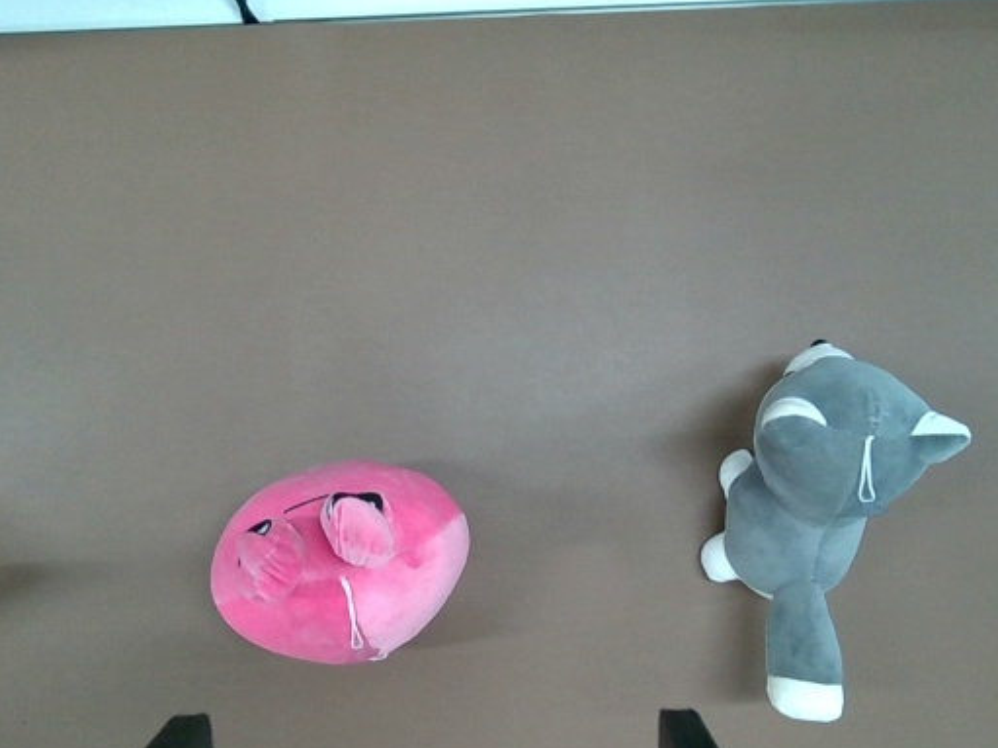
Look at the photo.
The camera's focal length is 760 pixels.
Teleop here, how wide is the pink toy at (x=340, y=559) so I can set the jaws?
Around 16.4 centimetres.
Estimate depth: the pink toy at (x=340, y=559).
Around 48.1 centimetres.
